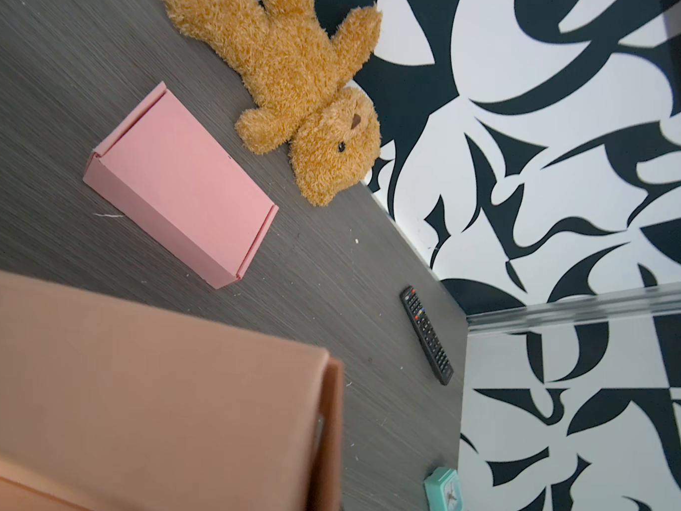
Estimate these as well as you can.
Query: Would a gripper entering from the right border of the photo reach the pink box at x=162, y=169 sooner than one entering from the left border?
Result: no
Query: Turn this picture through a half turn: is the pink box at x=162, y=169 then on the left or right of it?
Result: right
